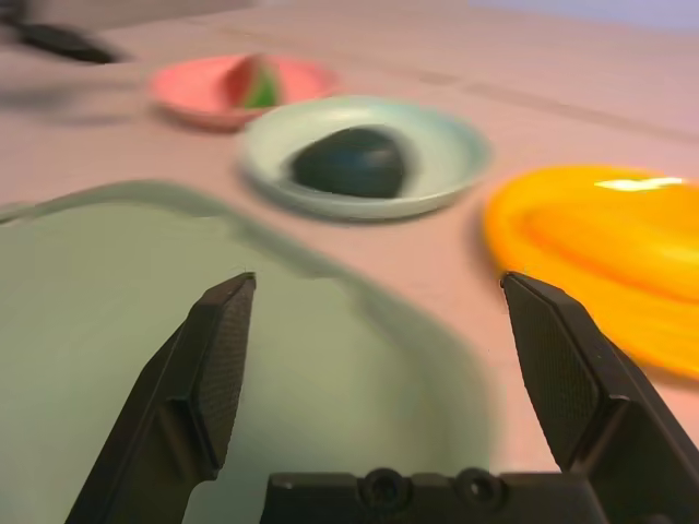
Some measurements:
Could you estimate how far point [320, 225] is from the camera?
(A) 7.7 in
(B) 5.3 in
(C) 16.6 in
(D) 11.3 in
D
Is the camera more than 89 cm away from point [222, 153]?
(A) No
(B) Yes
A
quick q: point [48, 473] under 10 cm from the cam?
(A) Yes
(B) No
B
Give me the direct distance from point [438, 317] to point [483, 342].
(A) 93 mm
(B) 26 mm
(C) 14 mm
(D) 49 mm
B
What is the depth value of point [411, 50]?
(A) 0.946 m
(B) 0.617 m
B
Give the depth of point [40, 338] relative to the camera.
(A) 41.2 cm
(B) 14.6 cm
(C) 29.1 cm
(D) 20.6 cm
D
